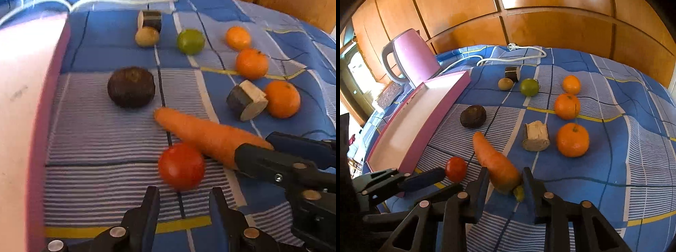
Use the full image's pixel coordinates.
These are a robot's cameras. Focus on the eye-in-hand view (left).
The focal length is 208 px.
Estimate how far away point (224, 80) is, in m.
0.21
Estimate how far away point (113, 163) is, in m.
0.13
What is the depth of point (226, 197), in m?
0.13
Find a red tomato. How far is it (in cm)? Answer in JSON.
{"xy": [182, 166], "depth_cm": 12.3}
